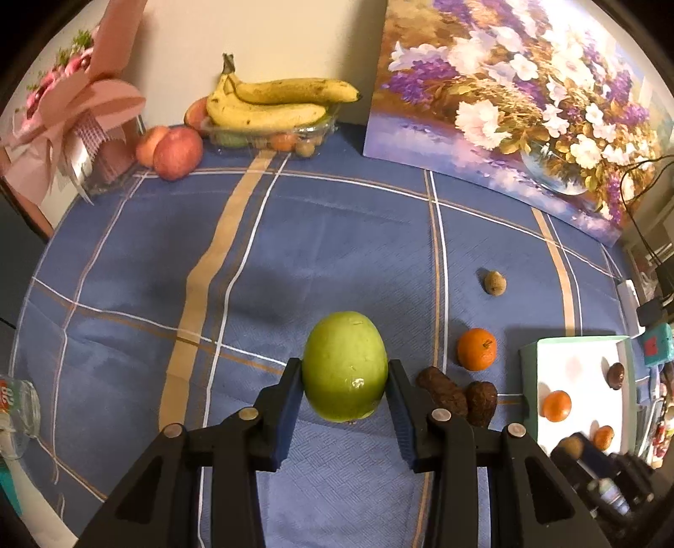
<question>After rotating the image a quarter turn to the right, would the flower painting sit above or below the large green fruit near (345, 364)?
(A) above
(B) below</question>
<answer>B</answer>
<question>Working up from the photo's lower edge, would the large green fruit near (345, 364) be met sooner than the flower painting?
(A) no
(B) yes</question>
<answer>B</answer>
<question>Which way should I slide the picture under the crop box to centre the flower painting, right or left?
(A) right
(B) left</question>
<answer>B</answer>
